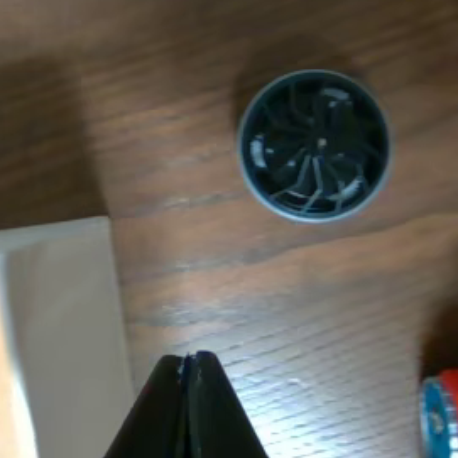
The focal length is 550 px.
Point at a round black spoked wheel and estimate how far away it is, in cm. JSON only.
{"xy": [315, 156], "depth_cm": 18.4}
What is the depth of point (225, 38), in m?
0.210
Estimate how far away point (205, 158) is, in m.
0.212
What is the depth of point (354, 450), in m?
0.210
